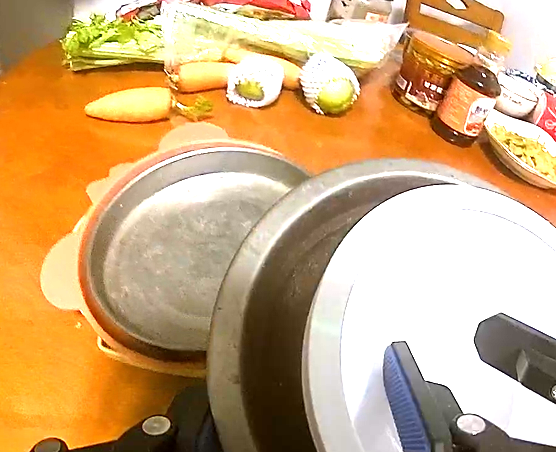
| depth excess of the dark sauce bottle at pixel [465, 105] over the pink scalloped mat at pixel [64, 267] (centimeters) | 21.5 |
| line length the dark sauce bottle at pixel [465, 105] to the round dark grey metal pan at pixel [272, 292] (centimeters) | 40.0 |
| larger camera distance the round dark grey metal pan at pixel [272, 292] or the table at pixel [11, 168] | table |
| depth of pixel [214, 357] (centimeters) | 8.9 |
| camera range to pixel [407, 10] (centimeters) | 109.4 |
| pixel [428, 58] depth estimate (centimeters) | 43.0 |
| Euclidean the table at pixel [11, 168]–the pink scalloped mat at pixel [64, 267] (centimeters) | 17.0 |
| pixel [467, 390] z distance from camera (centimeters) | 11.7 |
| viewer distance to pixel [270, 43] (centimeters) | 40.0 |
